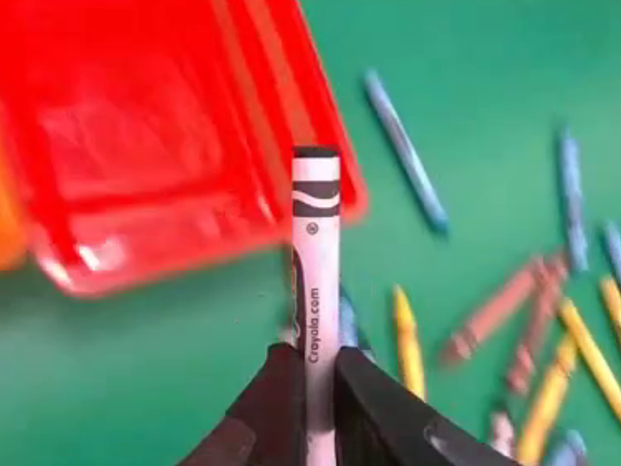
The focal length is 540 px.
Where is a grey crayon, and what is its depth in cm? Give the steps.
Position in the image: (433, 208)
Edge pixels: (368, 71), (444, 233)
Apparent size = √((444 − 368)² + (233 − 71)²) = 179 px
True size ≈ 9.5 cm
Distance from the camera = focal length × true size / apparent size = 540 × 9.5 / 179 = 28.7 cm
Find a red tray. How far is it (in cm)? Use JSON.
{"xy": [156, 78], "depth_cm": 23.7}
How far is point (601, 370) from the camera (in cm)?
30.0
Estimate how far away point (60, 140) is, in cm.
21.7
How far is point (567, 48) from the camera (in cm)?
34.5
